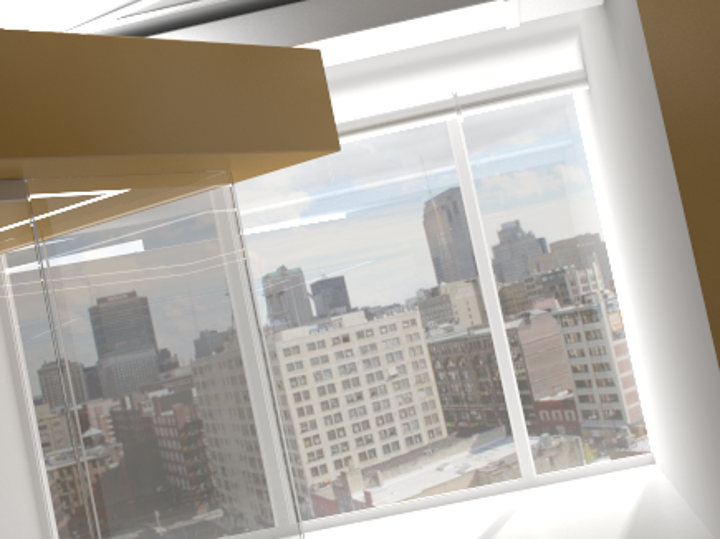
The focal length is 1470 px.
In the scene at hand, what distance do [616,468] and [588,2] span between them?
24.0ft

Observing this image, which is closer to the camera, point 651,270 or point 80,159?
point 80,159

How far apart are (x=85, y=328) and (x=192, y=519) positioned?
52.5 inches

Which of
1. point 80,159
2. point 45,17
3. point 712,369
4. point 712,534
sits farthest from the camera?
point 712,534

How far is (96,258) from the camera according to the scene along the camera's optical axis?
850 centimetres

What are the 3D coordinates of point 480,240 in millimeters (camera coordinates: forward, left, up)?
(16784, -1384, 334)

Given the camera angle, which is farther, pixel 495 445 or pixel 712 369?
pixel 495 445

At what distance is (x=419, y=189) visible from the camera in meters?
16.9

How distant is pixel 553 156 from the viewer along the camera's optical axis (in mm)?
16757

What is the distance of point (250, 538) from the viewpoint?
9.07 m

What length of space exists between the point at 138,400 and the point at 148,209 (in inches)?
46.6

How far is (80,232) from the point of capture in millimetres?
8432

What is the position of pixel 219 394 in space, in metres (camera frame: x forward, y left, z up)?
(9.09, 0.87, -0.77)

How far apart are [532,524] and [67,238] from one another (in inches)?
273

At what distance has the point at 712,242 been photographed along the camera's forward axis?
8.55m

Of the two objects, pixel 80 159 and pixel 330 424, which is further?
pixel 330 424

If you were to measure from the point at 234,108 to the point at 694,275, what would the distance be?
9.73 ft

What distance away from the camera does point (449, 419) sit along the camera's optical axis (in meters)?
16.8

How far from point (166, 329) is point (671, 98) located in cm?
331

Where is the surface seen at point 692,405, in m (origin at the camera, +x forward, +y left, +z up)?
(10.70, -2.42, -0.99)

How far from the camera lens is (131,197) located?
8.81m

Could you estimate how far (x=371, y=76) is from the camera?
14.2m

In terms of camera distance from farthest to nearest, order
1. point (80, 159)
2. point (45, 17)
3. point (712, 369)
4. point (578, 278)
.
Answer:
point (578, 278) → point (45, 17) → point (712, 369) → point (80, 159)
